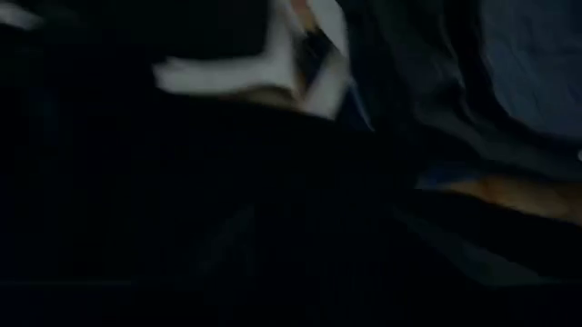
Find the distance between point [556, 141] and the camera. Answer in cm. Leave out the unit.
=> 15.3
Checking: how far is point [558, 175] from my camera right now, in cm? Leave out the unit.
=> 16.2
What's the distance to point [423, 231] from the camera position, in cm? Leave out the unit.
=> 8.1
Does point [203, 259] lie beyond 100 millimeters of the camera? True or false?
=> false
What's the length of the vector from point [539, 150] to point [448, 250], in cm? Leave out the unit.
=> 13.2
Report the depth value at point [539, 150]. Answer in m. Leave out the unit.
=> 0.156
